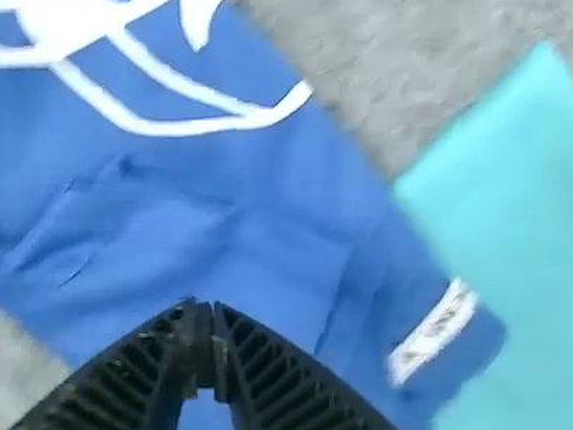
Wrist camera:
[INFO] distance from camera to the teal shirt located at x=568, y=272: 250 mm
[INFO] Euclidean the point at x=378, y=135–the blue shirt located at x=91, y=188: 105 mm
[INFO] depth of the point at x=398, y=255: 213 mm
